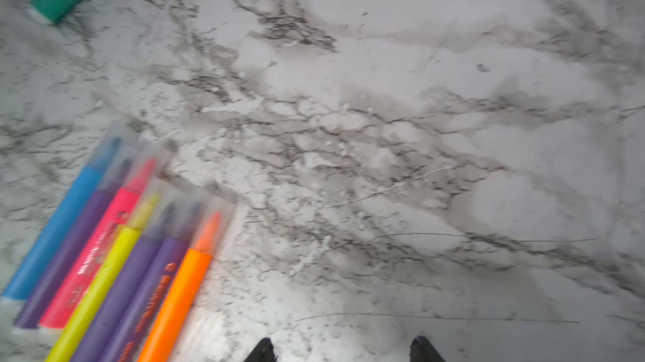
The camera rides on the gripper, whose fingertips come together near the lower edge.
sideways offset of the outer purple pen located at column 116, row 357 from fingertips (cm):
14 left
sideways offset of the cap located at column 119, row 137 from fingertips (cm):
17 left
sideways offset of the orange pen located at column 173, row 313 from fingertips (cm):
11 left
Wrist image vertical direction from the gripper's centerline for the cap located at column 119, row 137:
up
range to the cap located at column 119, row 137 (cm):
18
